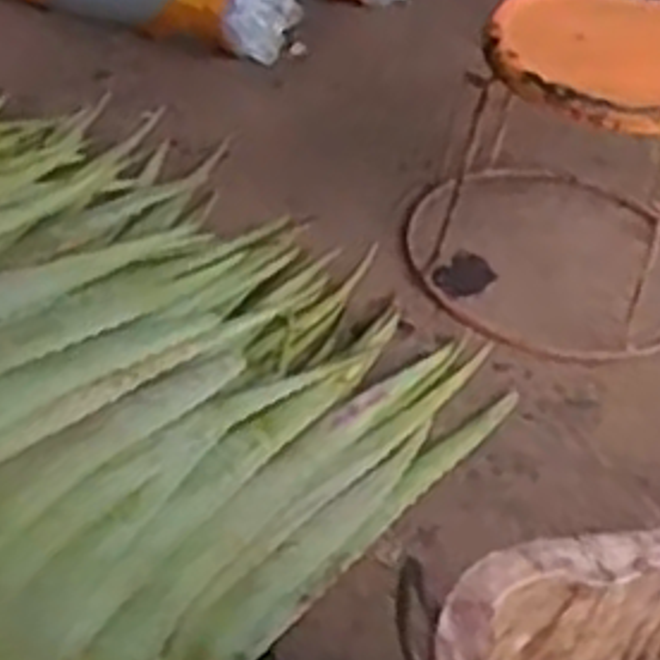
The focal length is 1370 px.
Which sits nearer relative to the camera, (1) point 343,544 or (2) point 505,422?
(1) point 343,544

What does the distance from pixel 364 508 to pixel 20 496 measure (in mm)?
301

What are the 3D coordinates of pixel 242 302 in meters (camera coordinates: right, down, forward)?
(-0.072, -0.023, 1.121)

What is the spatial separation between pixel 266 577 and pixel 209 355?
6.63 inches

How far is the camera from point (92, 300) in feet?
3.215

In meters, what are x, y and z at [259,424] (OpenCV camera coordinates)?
(-0.052, 0.070, 1.008)

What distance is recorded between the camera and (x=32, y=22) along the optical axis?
1340 millimetres

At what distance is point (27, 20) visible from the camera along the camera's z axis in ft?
4.385

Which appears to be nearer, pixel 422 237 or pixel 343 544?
pixel 343 544

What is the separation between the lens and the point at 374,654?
3.306 ft

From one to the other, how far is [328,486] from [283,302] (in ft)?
0.646

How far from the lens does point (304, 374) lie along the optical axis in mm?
1075

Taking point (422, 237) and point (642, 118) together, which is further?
point (422, 237)

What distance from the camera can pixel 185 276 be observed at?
108.6 centimetres

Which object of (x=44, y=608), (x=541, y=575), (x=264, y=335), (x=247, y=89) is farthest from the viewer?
(x=247, y=89)

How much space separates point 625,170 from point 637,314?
0.272 m

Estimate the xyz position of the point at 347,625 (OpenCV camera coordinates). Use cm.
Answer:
(1.3, 21.7, 100.3)

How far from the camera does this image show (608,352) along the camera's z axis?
1.239 meters

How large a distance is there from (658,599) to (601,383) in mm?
524

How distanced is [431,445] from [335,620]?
0.602 feet

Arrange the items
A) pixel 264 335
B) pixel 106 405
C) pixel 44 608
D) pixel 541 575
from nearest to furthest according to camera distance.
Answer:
pixel 541 575 < pixel 44 608 < pixel 106 405 < pixel 264 335

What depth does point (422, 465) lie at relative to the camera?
3.608 feet

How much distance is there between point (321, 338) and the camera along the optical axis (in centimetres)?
116.8
